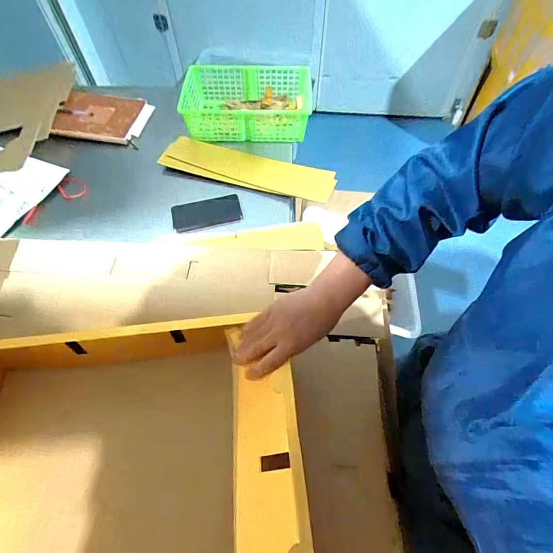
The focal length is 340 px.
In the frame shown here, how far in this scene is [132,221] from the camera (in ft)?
2.722

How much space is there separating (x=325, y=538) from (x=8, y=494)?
41.5 centimetres

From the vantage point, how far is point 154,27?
1.696 metres

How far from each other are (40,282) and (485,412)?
2.265ft

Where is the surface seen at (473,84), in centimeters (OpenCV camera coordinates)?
(103.6, -101.1, 179.0)

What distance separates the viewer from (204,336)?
0.498m

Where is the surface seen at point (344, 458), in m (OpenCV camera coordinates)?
(0.092, 0.246, 0.461)

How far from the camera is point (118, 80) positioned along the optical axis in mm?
2007

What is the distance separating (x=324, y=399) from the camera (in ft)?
1.616

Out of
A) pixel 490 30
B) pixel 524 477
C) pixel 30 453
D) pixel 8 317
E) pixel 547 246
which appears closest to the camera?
pixel 524 477

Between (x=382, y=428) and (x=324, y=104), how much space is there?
1988 mm

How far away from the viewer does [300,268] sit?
0.615 metres

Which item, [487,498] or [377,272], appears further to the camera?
[377,272]

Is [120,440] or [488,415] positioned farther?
[120,440]

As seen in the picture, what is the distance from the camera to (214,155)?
83.8 cm

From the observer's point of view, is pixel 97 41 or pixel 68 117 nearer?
pixel 68 117

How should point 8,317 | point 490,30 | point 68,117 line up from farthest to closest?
point 490,30 → point 68,117 → point 8,317

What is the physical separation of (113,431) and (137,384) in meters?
0.075

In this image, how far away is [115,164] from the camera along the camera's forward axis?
0.886 metres

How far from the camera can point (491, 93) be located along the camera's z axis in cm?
167.4

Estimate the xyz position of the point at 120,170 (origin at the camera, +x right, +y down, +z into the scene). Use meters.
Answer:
(-0.407, -0.276, 0.887)

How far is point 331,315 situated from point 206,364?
0.271 meters

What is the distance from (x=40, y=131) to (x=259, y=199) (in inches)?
24.02
